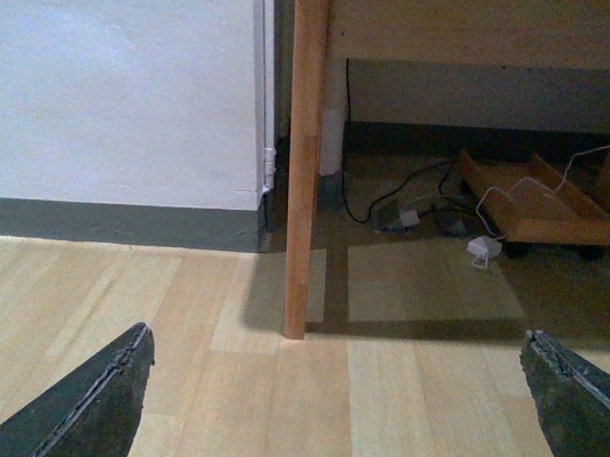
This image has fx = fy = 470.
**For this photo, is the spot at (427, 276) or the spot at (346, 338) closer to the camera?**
The spot at (346, 338).

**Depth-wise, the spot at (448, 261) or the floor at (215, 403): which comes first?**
The floor at (215, 403).

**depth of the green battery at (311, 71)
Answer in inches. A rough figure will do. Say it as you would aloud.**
Green battery not visible.

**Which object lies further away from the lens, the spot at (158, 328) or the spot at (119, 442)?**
The spot at (158, 328).

